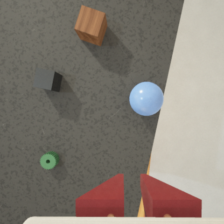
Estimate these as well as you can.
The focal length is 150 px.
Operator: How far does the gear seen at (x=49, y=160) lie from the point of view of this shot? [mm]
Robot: It's roughly 283 millimeters from the lens.
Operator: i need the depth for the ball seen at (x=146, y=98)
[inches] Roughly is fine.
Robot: Depth: 9 inches.
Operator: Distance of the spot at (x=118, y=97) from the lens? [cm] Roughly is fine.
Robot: Its depth is about 29 centimeters.
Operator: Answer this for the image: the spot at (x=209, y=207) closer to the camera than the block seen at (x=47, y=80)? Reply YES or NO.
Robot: NO
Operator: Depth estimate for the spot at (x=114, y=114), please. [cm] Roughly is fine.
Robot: Approximately 29 centimeters.
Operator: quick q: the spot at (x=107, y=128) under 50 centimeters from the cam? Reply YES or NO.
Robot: YES
